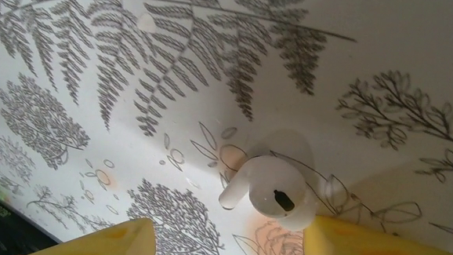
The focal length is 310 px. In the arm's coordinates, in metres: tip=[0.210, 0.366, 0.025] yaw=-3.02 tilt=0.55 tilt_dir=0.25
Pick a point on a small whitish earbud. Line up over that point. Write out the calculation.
Small whitish earbud: at (281, 196)
Where the gripper would land: (249, 203)
Gap right in the image ≈ 0.014 m
Gap up in the image ≈ 0.016 m
Image right, in the arm's axes = (cos(yaw), sin(yaw)) = (cos(-3.02), sin(-3.02)) = (-0.993, -0.121)
Image up, in the arm's axes = (-sin(yaw), cos(yaw)) = (0.121, -0.993)
Move = gap right · image right + gap up · image up = 0.014 · (-0.993, -0.121) + 0.016 · (0.121, -0.993) = (-0.012, -0.018) m
Target = tip + move = (0.210, 0.366) + (-0.012, -0.018) = (0.198, 0.348) m
Length of the move = √((-0.012)² + (-0.018)²) = 0.022 m
Lined up before moving (within 0.02 m)? 0.022 ≥ 0.02, so no
